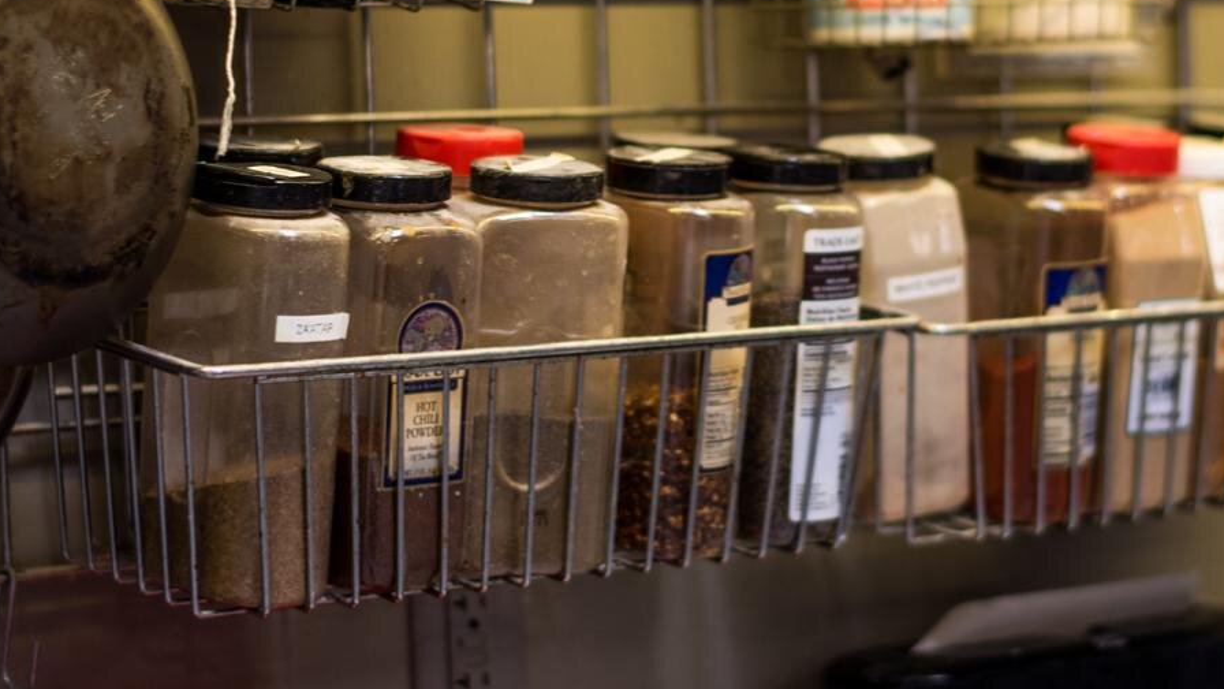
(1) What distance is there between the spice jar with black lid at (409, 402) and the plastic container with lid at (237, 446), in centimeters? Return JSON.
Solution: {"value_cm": 8.4}
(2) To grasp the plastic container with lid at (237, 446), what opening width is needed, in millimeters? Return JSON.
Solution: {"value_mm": 87}
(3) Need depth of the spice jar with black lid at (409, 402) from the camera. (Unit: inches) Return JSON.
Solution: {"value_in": 68.2}
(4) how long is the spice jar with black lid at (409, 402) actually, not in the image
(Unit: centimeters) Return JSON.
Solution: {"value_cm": 20.7}
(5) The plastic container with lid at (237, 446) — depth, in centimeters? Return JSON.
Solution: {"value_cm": 172.3}
